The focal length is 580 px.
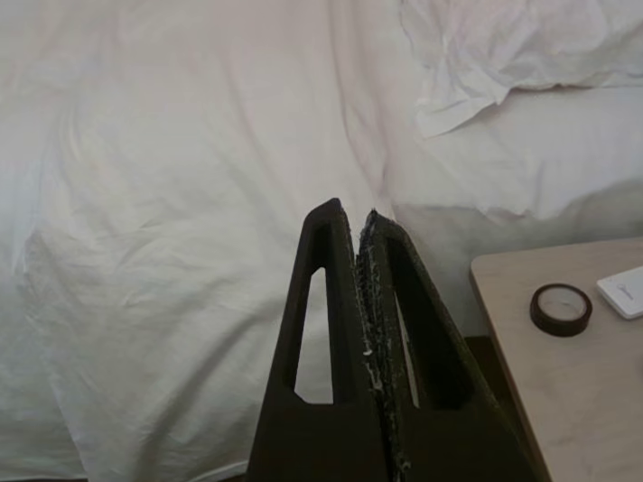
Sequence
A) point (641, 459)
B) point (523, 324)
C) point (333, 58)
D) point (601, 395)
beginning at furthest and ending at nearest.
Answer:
point (333, 58)
point (523, 324)
point (601, 395)
point (641, 459)

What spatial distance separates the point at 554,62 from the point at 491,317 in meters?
0.330

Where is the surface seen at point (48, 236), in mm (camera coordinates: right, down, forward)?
(-285, -4, 608)

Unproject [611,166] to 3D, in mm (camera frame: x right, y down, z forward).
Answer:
(321, -82, 656)

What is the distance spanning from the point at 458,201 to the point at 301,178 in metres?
0.183

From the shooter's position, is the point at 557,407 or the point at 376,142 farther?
the point at 376,142

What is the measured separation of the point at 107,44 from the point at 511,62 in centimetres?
52.1

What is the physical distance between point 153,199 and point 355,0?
0.586 m

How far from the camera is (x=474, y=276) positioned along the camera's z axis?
0.627 m

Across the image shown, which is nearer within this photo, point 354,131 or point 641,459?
point 641,459

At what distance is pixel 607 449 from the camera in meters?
0.473

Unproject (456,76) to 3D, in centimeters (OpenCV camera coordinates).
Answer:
(16.1, -19.7, 71.1)

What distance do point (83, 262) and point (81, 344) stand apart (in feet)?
0.326

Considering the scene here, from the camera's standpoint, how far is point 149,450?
681mm

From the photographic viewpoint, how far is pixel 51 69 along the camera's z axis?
85.8 cm

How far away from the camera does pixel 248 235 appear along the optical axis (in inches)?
23.27

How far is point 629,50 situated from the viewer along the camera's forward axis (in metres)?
0.708

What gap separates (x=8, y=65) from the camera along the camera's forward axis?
2.907 ft

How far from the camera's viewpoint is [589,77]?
28.59 inches

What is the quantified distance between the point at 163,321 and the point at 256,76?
296mm

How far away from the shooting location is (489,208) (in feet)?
2.153

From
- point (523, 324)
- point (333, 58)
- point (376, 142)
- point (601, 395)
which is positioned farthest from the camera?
point (333, 58)
